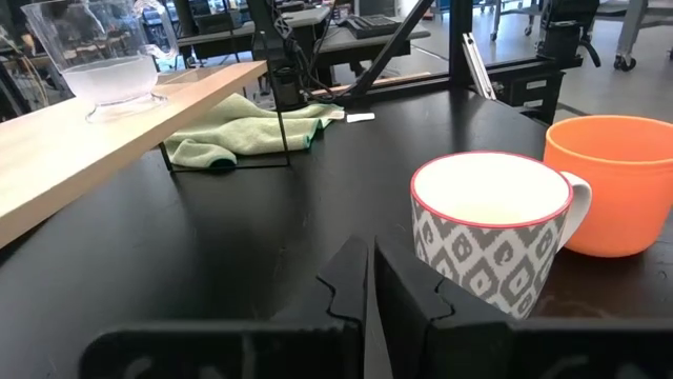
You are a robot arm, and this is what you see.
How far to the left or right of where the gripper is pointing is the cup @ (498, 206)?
Around 69 mm right.
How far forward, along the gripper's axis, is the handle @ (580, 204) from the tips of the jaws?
The handle @ (580, 204): 97 mm.
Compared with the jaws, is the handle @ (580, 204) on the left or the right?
My answer: right.
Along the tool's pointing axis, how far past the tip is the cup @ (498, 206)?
Around 61 mm forward.
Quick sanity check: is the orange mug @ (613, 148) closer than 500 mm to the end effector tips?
Yep
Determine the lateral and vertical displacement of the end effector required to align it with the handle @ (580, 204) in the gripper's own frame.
Shift 138 mm right and 22 mm down.
